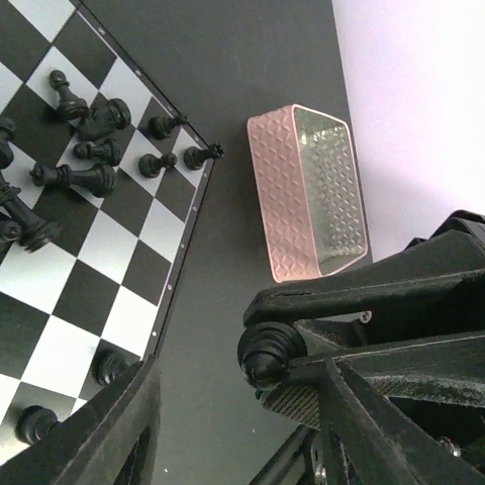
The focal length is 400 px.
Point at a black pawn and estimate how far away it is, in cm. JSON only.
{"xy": [150, 166], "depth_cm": 24.5}
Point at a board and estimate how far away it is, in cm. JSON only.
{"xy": [12, 323], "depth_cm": 17.5}
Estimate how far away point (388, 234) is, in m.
0.730
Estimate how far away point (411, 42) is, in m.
0.674
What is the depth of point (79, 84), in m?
0.218
